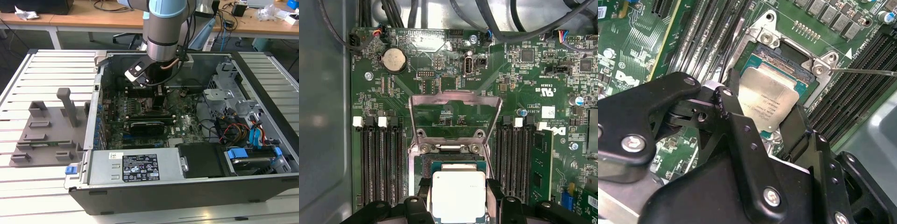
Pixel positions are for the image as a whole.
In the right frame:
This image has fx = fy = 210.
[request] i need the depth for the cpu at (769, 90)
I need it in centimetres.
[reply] 14.1
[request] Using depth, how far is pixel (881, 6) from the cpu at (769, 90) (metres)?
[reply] 0.097
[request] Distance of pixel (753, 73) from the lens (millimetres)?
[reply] 136
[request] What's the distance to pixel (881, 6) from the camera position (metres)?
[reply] 0.140
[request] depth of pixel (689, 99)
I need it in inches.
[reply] 4.0
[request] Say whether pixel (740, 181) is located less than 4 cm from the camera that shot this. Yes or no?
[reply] no
